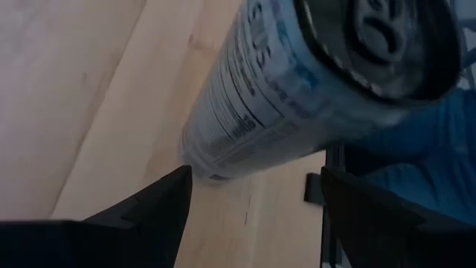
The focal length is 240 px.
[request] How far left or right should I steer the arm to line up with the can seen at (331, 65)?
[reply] Right: 1.2 cm
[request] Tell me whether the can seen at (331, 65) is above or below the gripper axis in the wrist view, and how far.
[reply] Up: 5.2 cm
